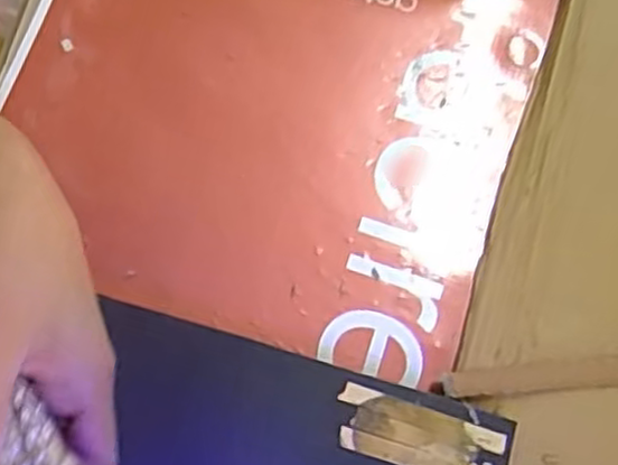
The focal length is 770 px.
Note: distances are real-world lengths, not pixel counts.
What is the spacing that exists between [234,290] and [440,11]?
21.9 cm

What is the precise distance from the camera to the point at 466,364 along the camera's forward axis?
1.387 feet

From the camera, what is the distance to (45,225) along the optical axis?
11.34 inches

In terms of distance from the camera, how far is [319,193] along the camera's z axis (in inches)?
17.61

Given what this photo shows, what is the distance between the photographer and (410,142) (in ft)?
1.557

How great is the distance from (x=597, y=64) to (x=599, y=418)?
212 millimetres

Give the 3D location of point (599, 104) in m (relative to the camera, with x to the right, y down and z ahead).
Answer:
(0.162, -0.070, 0.499)

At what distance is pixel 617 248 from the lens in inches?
18.55

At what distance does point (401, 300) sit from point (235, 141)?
12.9 centimetres

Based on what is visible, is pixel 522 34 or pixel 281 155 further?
pixel 522 34

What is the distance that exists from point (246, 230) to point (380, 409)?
0.121 meters

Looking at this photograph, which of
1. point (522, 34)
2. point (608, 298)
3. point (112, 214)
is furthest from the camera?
point (522, 34)

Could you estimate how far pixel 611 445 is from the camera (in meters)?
0.426

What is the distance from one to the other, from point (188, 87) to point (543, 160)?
206 millimetres

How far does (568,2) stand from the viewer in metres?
0.517

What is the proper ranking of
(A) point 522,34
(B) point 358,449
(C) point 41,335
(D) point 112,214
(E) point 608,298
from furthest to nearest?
(A) point 522,34 → (E) point 608,298 → (D) point 112,214 → (B) point 358,449 → (C) point 41,335

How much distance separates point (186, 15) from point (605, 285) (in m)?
0.286

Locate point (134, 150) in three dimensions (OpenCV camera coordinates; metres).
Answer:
(-0.099, -0.046, 0.436)

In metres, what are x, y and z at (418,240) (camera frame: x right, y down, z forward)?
(0.058, 0.006, 0.450)

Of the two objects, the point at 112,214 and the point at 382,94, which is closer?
the point at 112,214

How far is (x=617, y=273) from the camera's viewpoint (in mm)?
467

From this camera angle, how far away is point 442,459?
38.2 cm

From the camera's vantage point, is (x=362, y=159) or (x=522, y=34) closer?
(x=362, y=159)
